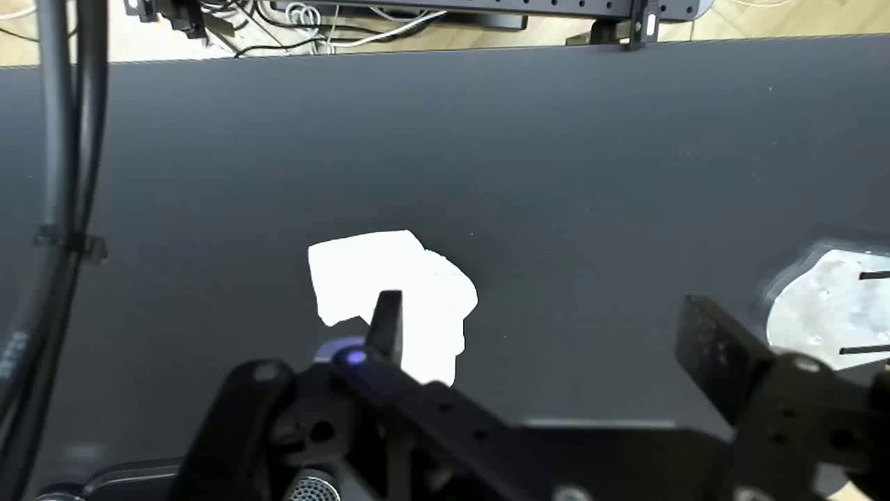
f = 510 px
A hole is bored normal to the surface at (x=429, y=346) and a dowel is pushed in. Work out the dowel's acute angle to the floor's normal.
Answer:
4 deg
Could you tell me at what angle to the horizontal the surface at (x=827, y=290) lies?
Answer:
1 deg
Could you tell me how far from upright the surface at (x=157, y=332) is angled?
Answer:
90 deg
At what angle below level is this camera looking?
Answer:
70 deg
